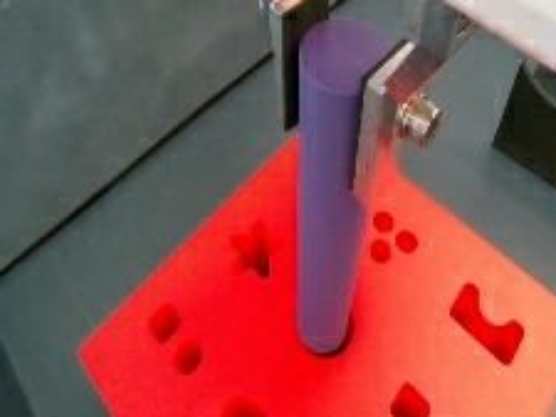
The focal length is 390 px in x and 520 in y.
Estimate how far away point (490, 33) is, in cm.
48.5
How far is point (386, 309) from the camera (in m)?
0.25
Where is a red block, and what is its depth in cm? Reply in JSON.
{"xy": [431, 415], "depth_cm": 21.9}
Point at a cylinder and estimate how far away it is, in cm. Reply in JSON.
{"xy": [334, 57], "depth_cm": 12.6}
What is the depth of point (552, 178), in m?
0.36
